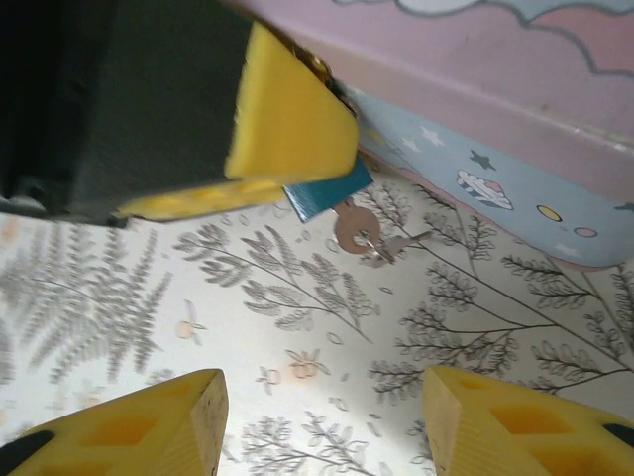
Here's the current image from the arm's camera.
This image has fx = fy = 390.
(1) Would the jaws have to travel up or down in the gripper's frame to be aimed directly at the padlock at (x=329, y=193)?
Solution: Shift up.
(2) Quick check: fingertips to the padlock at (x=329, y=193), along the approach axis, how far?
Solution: Something like 1.4in.
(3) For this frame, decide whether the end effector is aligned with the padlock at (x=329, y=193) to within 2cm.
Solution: No
